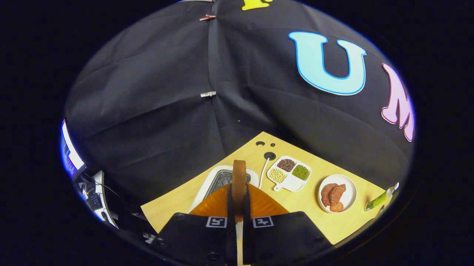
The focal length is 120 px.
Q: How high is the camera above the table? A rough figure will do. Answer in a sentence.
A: The camera is at 405 millimeters.
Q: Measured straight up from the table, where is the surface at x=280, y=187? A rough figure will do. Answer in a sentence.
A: Its height is 16 millimeters.
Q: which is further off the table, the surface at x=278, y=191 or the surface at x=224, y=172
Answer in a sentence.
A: The surface at x=224, y=172 is higher.
